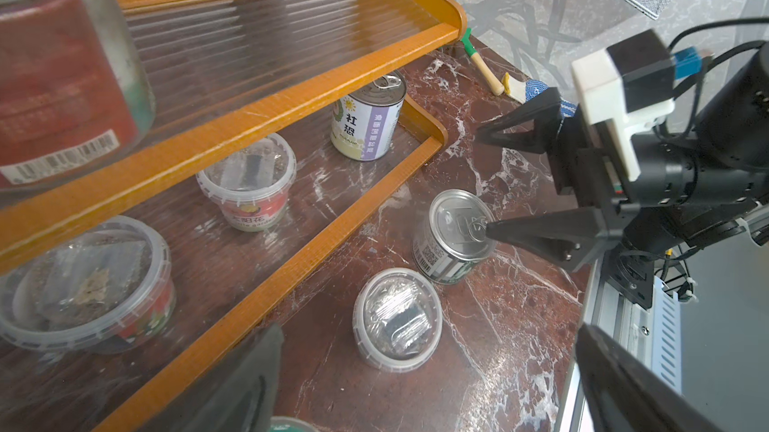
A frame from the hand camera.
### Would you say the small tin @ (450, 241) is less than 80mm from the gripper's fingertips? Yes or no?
No

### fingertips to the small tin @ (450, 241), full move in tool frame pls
Right by 23mm, down by 98mm, forward by 167mm

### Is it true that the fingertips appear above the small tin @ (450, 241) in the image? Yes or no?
No

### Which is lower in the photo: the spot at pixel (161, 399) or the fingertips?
The spot at pixel (161, 399)

